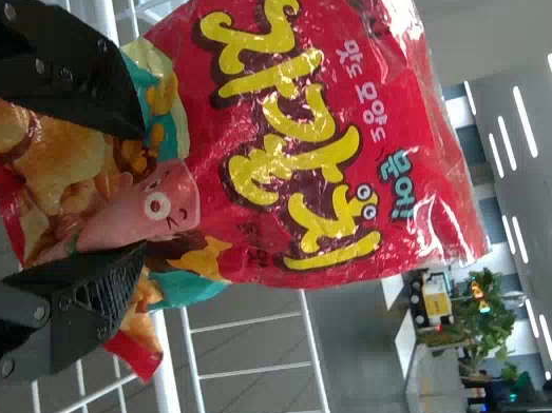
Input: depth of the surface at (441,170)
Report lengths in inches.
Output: 7.1 inches
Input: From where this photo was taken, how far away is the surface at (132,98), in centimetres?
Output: 17.2 centimetres
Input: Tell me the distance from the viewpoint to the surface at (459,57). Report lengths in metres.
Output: 1.480 metres
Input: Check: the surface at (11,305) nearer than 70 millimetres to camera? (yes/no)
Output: No
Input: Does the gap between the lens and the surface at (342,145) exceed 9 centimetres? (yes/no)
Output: Yes
